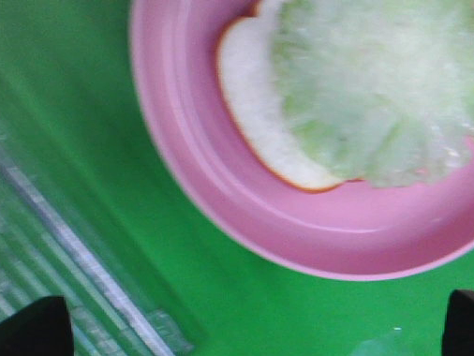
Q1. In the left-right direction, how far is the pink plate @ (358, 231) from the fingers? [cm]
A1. 5.7 centimetres right, approximately.

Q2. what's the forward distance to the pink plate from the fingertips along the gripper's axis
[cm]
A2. Close to 12.9 centimetres.

